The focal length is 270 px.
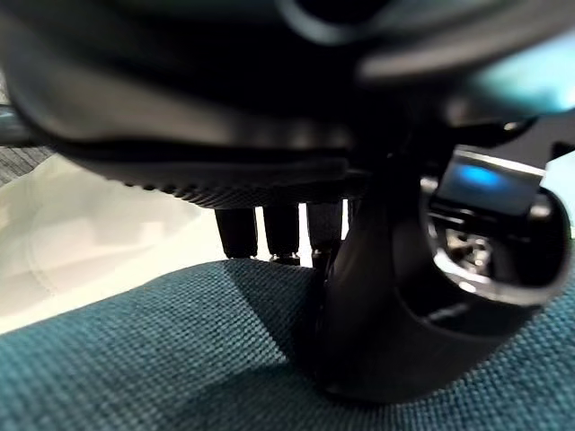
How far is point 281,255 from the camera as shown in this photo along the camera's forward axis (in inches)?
5.69

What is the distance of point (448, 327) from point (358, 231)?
1.04 inches

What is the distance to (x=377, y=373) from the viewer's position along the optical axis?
65 mm

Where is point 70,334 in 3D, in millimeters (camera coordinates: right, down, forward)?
(-59, 28, 70)

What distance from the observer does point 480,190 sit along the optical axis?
0.050 metres

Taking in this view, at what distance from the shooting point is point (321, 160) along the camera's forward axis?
61mm

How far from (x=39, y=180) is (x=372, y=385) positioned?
1.248 feet

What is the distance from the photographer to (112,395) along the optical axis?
0.199ft

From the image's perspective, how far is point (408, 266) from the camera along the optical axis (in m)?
0.050

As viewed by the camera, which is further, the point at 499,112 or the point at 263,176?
the point at 263,176

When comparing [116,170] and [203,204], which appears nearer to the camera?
[116,170]

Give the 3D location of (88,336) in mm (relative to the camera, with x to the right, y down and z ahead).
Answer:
(-54, 28, 70)

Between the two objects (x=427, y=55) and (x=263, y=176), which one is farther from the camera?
(x=263, y=176)

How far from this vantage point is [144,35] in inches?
1.70

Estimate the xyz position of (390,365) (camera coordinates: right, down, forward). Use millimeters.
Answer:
(20, 32, 62)

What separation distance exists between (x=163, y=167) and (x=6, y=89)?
3.0 cm

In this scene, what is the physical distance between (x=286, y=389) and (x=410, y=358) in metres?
0.035

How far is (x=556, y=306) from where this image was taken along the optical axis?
7.0 centimetres

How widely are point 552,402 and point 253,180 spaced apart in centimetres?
8.7

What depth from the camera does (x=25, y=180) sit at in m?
0.288

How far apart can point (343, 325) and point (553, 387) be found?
50mm
